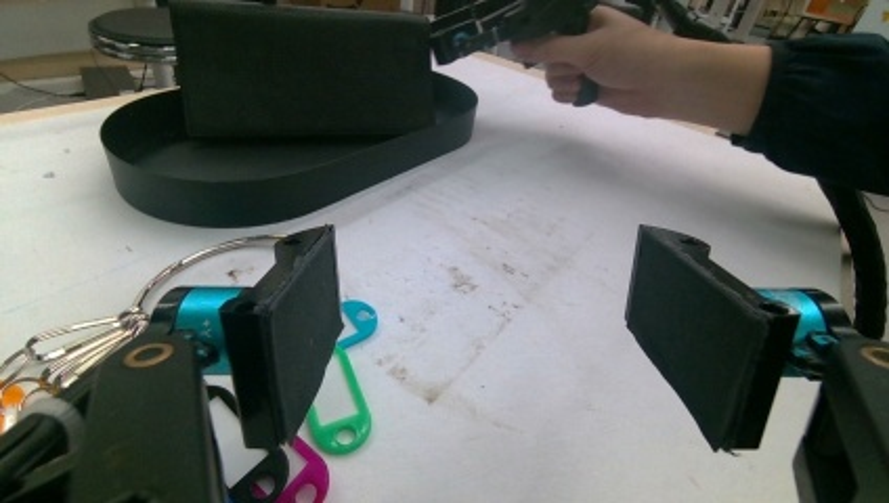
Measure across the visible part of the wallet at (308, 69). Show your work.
Real size ≈ 18.5 cm
Edges: (177, 69), (430, 69)
Apparent size = 430 − 177 = 253 px
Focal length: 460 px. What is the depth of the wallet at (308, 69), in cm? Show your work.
Depth = focal length × real size ÷ apparent size = 460 × 18.5 ÷ 253 = 33.6 cm
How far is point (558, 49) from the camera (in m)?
0.356
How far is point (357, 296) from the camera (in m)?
0.226
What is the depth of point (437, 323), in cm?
21.8
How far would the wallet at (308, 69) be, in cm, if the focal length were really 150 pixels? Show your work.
Depth = focal length × real size ÷ apparent size = 150 × 18.5 ÷ 253 = 11.0 cm
